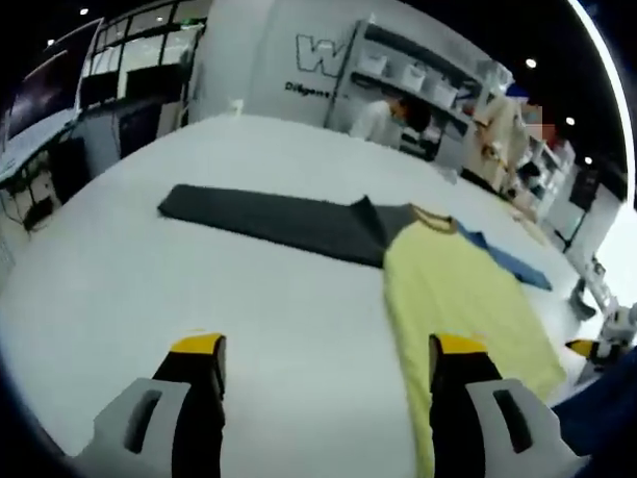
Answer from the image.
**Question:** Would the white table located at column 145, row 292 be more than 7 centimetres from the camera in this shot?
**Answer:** Yes

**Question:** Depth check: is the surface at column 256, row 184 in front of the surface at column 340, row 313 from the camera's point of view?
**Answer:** No

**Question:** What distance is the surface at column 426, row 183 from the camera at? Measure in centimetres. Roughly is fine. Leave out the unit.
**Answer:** 67

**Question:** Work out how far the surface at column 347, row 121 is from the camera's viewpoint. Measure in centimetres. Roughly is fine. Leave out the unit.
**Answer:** 152

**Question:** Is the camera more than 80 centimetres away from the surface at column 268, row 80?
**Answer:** Yes

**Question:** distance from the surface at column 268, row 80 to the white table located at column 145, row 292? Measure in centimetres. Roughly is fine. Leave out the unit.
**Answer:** 270

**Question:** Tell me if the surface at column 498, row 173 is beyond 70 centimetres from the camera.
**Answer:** Yes

